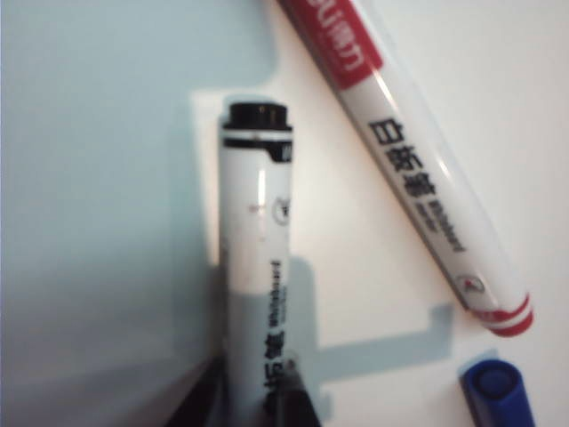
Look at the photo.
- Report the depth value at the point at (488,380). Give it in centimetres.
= 11.9
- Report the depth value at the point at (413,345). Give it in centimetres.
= 11.8
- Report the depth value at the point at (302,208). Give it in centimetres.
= 10.1
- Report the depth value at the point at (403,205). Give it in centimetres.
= 10.7
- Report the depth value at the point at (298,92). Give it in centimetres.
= 9.4
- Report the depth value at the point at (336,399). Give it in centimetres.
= 11.5
